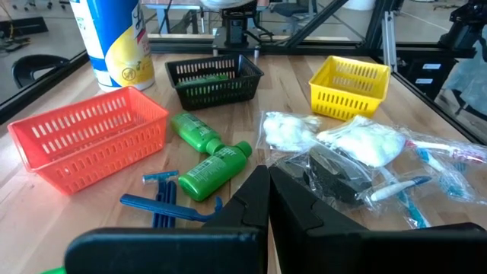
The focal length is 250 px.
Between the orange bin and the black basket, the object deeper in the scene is the black basket.
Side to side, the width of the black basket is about 0.149 m.
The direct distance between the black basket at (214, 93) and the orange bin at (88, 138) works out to 0.202 m.
